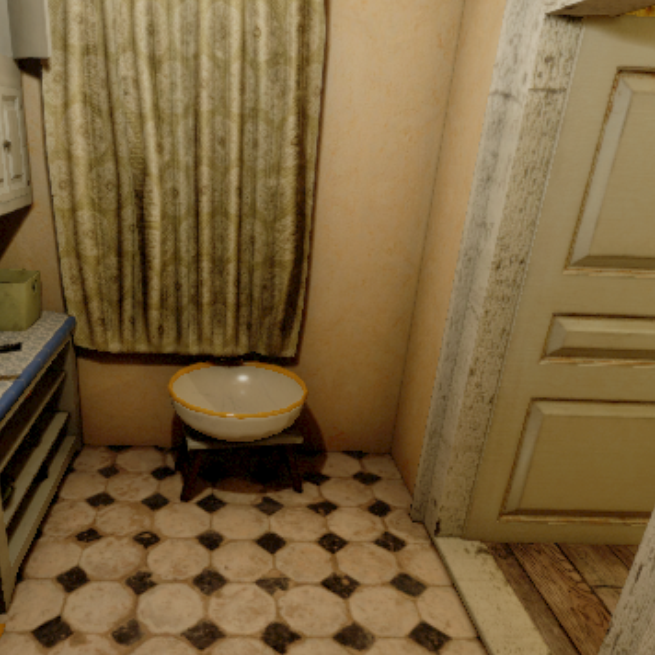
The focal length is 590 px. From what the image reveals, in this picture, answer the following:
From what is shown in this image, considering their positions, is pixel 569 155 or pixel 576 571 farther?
pixel 576 571

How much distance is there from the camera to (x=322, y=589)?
2.37 metres

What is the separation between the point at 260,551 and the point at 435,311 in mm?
1406

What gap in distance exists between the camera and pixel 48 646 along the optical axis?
1.89 m

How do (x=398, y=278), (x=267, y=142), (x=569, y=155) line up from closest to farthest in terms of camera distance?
(x=569, y=155)
(x=267, y=142)
(x=398, y=278)

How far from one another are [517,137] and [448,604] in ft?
5.90

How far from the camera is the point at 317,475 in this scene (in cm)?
321

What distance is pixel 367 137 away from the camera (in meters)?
2.98

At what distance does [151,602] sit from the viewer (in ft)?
7.07

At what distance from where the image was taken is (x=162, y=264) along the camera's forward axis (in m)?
2.84

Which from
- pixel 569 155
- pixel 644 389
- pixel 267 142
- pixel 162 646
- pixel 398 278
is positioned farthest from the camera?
pixel 398 278

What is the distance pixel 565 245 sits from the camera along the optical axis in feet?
7.81

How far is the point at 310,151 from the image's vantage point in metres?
2.85

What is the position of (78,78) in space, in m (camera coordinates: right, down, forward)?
(-1.11, -1.09, 2.59)

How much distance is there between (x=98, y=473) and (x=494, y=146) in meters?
2.40

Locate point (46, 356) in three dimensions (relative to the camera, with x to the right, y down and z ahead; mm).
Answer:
(-1221, 124, 2405)

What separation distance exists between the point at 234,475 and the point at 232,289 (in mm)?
1003

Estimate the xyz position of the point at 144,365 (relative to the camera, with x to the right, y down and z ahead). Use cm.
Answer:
(-102, 21, 314)

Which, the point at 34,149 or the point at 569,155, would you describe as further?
the point at 34,149

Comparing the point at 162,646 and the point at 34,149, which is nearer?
the point at 162,646

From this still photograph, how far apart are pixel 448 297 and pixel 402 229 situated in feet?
1.69

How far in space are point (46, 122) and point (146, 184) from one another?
1.69ft

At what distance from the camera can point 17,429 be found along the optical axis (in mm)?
2313
